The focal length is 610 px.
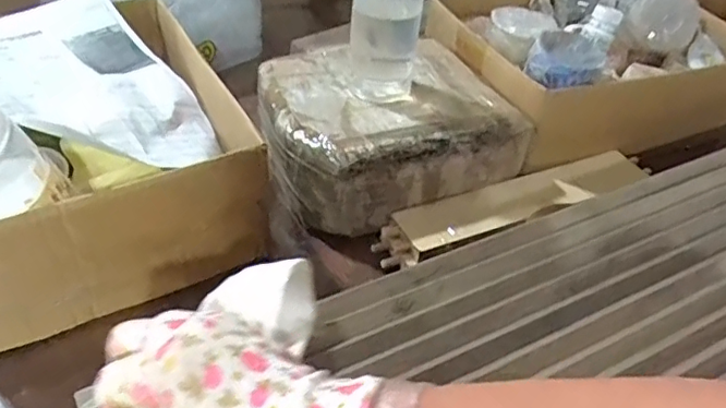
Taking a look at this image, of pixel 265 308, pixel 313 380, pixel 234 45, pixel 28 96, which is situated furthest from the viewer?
pixel 234 45

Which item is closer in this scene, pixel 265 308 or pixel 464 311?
pixel 265 308

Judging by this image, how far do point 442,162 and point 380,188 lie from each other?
0.206ft

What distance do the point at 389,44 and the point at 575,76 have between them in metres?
0.183

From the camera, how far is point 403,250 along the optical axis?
55.1 centimetres

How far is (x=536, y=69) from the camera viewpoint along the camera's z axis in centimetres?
59.7

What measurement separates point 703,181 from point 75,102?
541mm

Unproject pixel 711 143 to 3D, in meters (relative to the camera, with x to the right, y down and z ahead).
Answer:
(0.402, -0.070, 0.709)

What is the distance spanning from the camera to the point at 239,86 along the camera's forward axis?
0.815 metres

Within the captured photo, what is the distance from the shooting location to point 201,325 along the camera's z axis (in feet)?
0.990

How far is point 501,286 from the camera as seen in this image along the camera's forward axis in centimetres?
43.5

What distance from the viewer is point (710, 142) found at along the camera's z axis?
70.7cm

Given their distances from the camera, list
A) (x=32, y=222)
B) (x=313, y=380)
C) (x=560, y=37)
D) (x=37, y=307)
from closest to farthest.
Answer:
(x=313, y=380) → (x=32, y=222) → (x=37, y=307) → (x=560, y=37)

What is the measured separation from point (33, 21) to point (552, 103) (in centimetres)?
51.4

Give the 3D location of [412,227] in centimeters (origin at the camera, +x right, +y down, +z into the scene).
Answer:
(5.9, 2.8, 73.4)

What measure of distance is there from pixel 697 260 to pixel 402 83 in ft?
0.969

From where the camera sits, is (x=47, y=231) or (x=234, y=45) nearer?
(x=47, y=231)

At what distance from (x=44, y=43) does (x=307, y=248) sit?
322 millimetres

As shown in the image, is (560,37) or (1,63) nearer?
(1,63)

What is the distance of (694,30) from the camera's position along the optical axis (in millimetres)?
698

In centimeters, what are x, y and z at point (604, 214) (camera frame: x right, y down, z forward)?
(19.1, 0.8, 48.6)

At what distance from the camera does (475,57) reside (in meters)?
0.660

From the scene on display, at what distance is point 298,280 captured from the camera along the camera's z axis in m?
0.369
